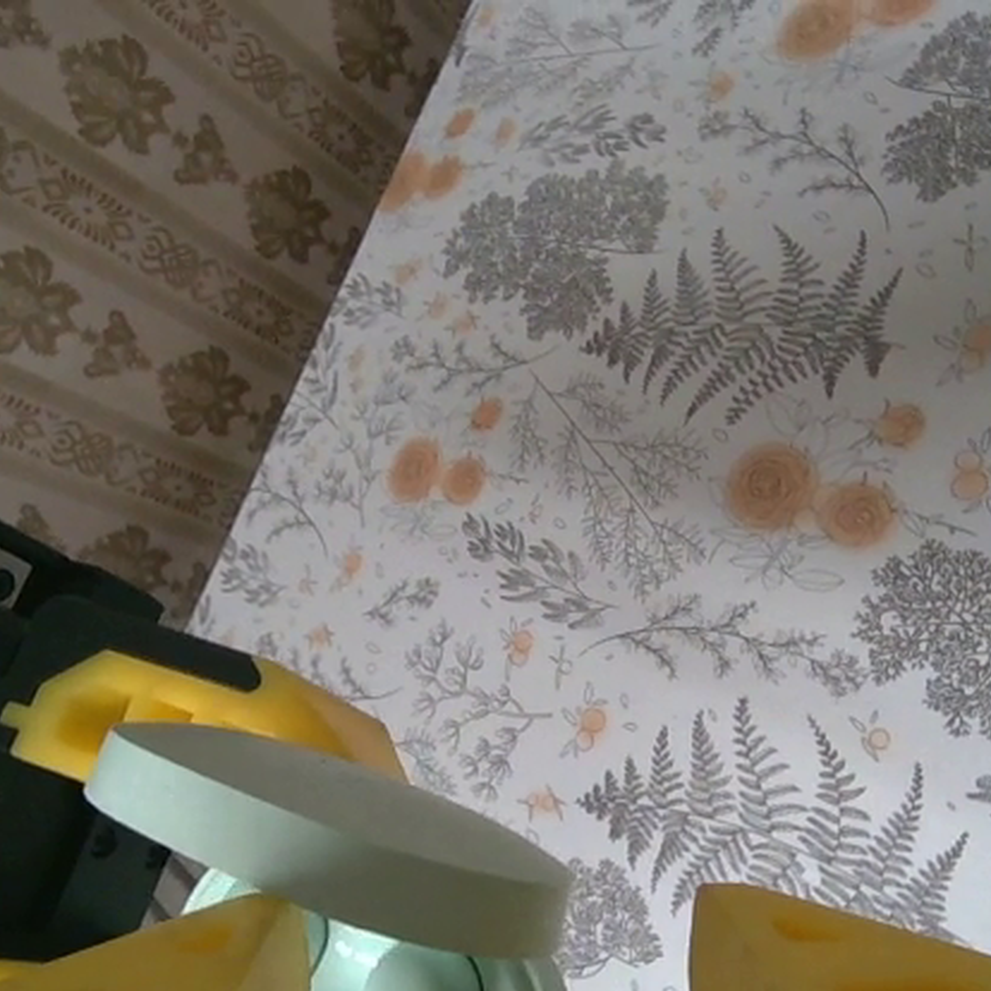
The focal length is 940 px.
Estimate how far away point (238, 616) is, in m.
0.612
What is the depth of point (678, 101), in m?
0.496
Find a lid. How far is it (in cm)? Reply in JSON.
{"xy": [326, 843], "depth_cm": 9.0}
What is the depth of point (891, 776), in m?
0.344
